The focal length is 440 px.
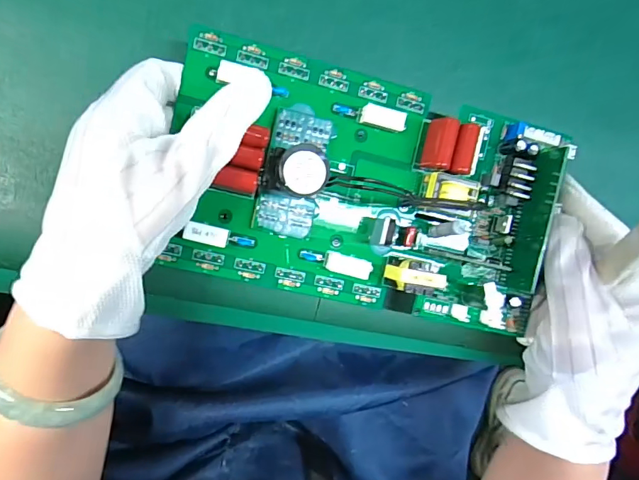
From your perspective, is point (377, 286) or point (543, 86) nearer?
point (377, 286)

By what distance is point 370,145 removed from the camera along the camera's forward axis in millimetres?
251

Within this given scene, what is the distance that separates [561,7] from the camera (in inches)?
11.98

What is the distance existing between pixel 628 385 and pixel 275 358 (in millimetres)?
233

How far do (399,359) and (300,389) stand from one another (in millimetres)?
87

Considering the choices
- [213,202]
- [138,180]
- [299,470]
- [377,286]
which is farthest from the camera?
[299,470]

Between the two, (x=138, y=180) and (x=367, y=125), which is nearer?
(x=138, y=180)

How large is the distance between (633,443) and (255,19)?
4.291ft

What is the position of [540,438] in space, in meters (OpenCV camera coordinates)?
(0.126, 0.113, 0.265)

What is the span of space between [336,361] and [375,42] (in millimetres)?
242

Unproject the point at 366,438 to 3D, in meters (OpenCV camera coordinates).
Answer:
(0.040, 0.173, 0.389)

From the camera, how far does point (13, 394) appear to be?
0.636 feet

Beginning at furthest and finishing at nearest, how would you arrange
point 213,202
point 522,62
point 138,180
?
1. point 522,62
2. point 213,202
3. point 138,180

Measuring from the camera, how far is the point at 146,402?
31.6cm

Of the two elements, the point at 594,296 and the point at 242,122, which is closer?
the point at 242,122

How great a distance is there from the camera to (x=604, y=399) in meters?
0.26

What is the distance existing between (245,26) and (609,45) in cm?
24.3

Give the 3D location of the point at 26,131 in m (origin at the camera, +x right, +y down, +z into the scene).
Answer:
(-0.167, -0.062, 0.237)

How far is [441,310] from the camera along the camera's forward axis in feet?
0.88

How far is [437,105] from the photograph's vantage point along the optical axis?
0.29 m

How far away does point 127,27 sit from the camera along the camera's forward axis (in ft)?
0.81

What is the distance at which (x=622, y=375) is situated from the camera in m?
0.25

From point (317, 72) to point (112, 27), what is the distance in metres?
0.12
